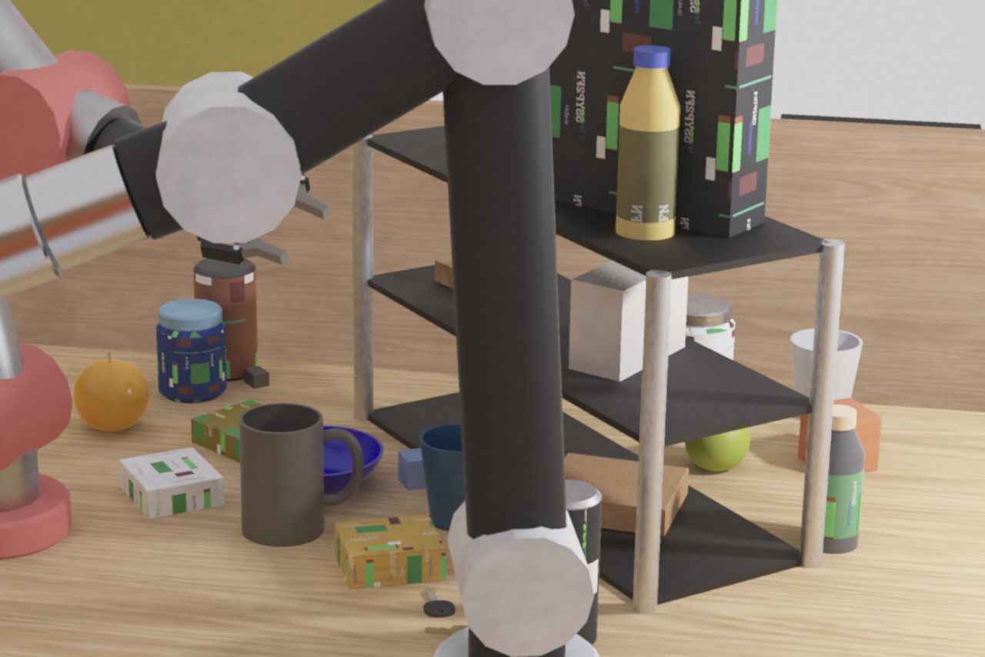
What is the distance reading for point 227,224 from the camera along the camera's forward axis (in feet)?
4.993

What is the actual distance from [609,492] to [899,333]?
0.692 metres

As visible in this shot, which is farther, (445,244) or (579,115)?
(445,244)

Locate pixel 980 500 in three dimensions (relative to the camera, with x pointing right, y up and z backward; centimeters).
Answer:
(46.1, -16.2, -208.7)

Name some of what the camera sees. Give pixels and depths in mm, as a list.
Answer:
- cube (411, 469): 2082 mm
- can (235, 307): 2326 mm

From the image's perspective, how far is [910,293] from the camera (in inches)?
100.64

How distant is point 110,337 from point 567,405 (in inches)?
27.90

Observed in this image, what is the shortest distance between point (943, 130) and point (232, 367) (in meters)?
0.842

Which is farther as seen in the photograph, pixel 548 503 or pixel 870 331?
pixel 870 331

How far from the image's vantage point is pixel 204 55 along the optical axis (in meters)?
6.919

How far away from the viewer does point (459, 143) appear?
1541 mm

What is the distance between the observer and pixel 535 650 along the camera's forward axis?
1.644 meters

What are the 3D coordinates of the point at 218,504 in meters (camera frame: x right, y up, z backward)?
(-0.254, -0.163, -2.045)

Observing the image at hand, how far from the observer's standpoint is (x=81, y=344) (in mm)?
2751

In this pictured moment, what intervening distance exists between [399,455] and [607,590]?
0.984 ft

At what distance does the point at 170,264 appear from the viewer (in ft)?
8.845

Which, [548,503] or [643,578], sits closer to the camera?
[548,503]

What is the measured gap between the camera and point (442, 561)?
1899mm
